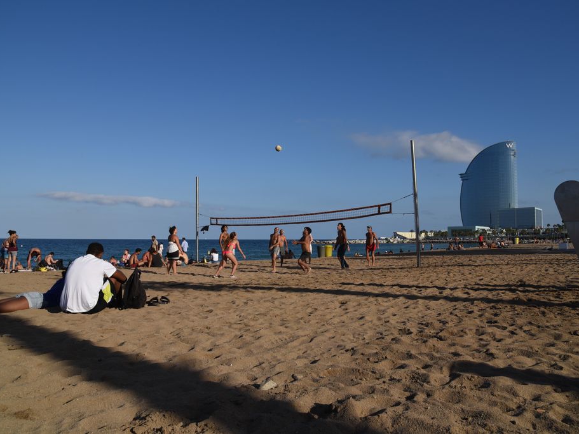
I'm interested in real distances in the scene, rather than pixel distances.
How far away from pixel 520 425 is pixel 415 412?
22.3 inches

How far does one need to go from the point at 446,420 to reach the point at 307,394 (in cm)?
89

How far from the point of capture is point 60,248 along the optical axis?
235ft

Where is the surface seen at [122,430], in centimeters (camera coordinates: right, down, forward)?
(-93, 119, 231)

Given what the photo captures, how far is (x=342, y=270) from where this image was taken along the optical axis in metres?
13.7

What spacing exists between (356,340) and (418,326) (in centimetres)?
98

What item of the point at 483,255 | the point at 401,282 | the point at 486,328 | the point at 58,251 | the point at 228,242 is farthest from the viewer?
the point at 58,251

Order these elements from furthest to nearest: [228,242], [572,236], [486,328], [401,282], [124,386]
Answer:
[228,242]
[401,282]
[572,236]
[486,328]
[124,386]

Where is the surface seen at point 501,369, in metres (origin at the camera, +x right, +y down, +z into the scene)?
(1.66, 1.19, 3.15)

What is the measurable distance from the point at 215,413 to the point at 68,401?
41.3 inches

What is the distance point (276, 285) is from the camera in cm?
914

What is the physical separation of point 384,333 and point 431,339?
0.50m

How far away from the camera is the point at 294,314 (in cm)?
561

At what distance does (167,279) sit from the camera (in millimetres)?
11030

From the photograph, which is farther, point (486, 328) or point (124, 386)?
point (486, 328)

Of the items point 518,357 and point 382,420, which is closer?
point 382,420

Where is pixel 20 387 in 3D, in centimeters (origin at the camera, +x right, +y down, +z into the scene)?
(-192, 121, 297)

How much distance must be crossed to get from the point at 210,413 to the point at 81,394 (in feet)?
3.39

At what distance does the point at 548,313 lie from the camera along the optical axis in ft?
17.2

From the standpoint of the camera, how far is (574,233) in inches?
272

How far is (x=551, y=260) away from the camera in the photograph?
1520 centimetres

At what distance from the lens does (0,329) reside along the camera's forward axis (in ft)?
15.6

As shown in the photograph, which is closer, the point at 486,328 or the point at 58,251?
the point at 486,328
